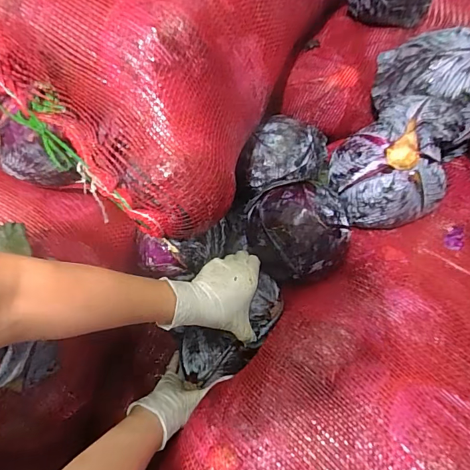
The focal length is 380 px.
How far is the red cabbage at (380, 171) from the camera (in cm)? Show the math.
Edges: (329, 186), (441, 152)
Real size: about 14.8 cm
Size in pixels = sqrt((441 - 329)^2 + (186 - 152)^2) = 117 px
Depth = focal length * real size / size in pixels = 380 * 14.8 / 117 = 48.1 cm
